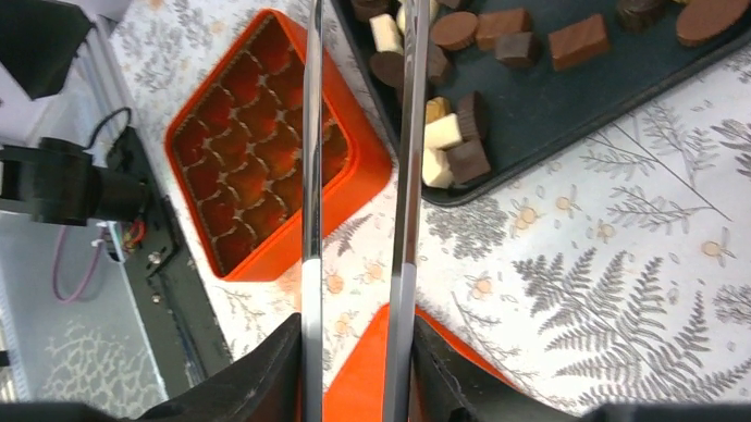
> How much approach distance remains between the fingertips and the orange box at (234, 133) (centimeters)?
30.1 cm
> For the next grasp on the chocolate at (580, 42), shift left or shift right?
right
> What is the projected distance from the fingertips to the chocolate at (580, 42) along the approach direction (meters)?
0.224 m
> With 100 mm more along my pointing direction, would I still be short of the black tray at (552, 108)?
yes
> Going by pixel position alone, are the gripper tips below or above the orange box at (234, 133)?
below
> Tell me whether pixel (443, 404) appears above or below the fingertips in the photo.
below
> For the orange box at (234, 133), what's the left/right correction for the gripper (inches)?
left 4.6 in
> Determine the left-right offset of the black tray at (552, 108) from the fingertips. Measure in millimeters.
right 134 mm
